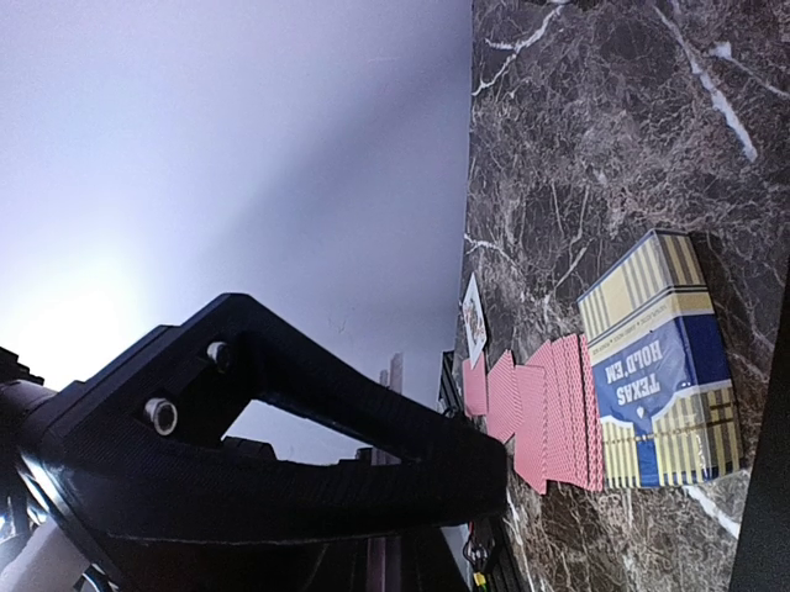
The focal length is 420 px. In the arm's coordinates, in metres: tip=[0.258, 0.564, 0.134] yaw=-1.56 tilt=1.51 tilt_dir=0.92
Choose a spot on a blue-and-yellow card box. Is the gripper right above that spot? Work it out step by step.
Blue-and-yellow card box: pixel (670, 426)
Spot straight below the gripper: (702, 464)
Offset right in the picture ~ -0.016 m
Offset up in the picture ~ 0.012 m
Picture right, in the arm's axes = (cos(yaw), sin(yaw)) = (cos(-1.56), sin(-1.56)) = (0.011, -1.000)
Picture up, in the arm's axes = (-sin(yaw), cos(yaw)) = (1.000, 0.011)
Move = offset right * picture right + offset up * picture up = -0.016 * (0.011, -1.000) + 0.012 * (1.000, 0.011) = (0.012, 0.016) m
Goal = tip + move = (0.258, 0.564) + (0.012, 0.016) = (0.270, 0.580) m
Distance to move = sqrt(0.012**2 + 0.016**2) = 0.02000 m
Lined up (within 0.02 m)? 0.02000 >= 0.02, so no
